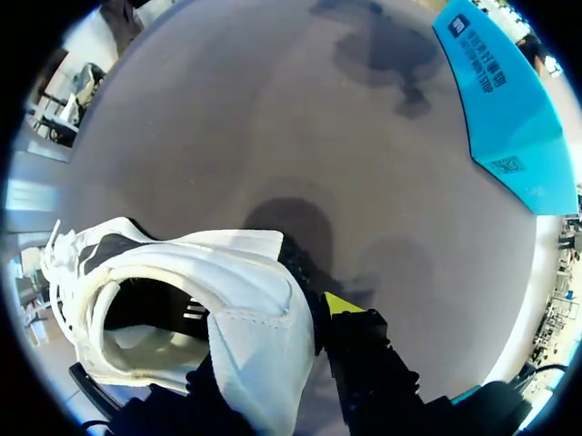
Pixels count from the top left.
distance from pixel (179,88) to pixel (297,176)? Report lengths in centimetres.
17.1
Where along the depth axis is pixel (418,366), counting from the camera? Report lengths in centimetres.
15.1
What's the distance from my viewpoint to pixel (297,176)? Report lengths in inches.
5.6
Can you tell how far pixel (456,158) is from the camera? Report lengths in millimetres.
152
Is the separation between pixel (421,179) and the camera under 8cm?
No.
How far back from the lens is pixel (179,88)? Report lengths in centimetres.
13.5
